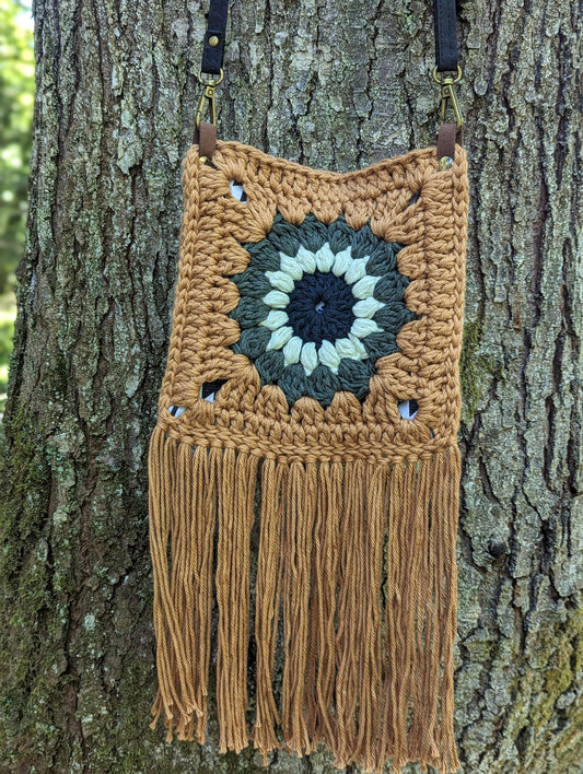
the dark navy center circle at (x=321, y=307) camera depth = 504 millimetres
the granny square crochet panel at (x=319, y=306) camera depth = 505 millimetres
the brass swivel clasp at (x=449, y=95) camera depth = 501 millimetres
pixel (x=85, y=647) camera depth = 550 millimetres
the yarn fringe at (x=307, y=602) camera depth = 491 millimetres
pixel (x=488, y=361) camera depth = 541 millimetres
